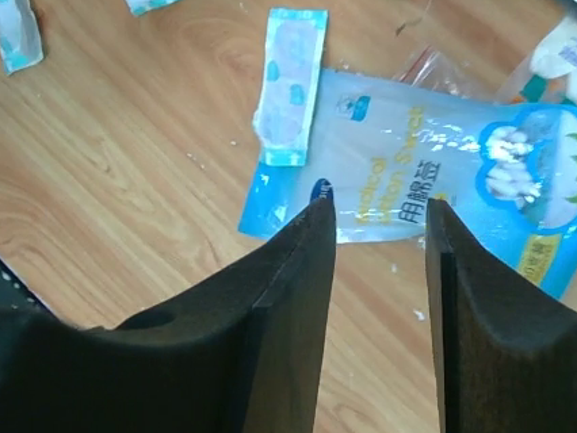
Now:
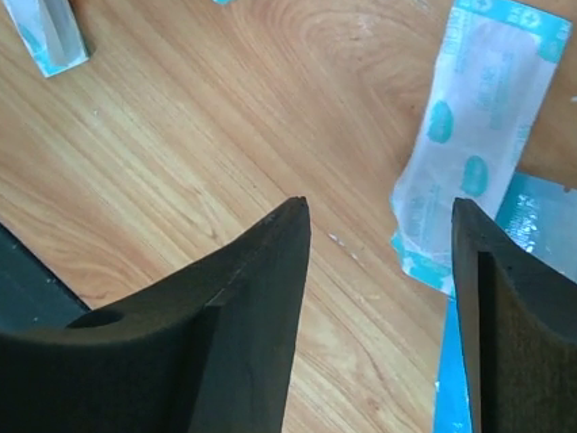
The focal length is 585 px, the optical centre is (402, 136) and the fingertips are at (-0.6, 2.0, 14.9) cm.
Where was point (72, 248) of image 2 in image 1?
out of view
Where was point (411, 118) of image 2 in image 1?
[242, 72]
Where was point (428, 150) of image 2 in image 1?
[269, 87]
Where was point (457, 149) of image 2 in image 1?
[284, 82]
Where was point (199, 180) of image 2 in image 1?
[104, 131]
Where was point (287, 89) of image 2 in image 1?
[168, 64]
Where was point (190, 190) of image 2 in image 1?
[96, 138]
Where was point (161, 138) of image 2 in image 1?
[82, 106]
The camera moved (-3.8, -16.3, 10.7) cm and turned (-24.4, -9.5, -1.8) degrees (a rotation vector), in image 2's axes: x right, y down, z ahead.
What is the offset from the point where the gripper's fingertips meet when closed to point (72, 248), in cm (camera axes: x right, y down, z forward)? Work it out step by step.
Same point in image 1: out of view, so can't triangulate
Depth ≈ 24.2 cm
Right of the camera ≈ -13.8 cm
Down from the camera ≈ 4.7 cm
Offset = (right, down, depth) - fingertips = (-13.8, 4.7, 24.2) - (-0.6, 2.0, 14.9) = (-13.2, 2.7, 9.3) cm
Between the fingers? no
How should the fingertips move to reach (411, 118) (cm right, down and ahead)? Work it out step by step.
Same point in image 1: (242, 72)
Lens distortion: small
With the camera's turn undone = (242, 72) rotated by (24.4, 9.5, 1.8) degrees = (334, -208)
Disparity in y = -208 - 118 = -326 px
Pixels from centre = -208 - 136 = -344 px
Depth = (focal length * move down - pixels from centre * move ahead) / disparity = (585 * (-16.3) - (-344) * 10.7) / (-326) = (-9535.5 - (-3680.8)) / (-326) = -5854.7 / (-326) = 18.0 cm
Right of the camera = (x - centre x) * depth / focal length = (411 - 402) * 18.0 / 585 = 0.3 cm
Down from the camera = (y - centre y) * depth / focal length = (118 - 136) * 18.0 / 585 = -0.6 cm
Offset = (right, down, depth) - fingertips = (0.3, -0.6, 18.0) - (-0.6, 2.0, 14.9) = (0.9, -2.6, 3.1) cm
Between the fingers? no
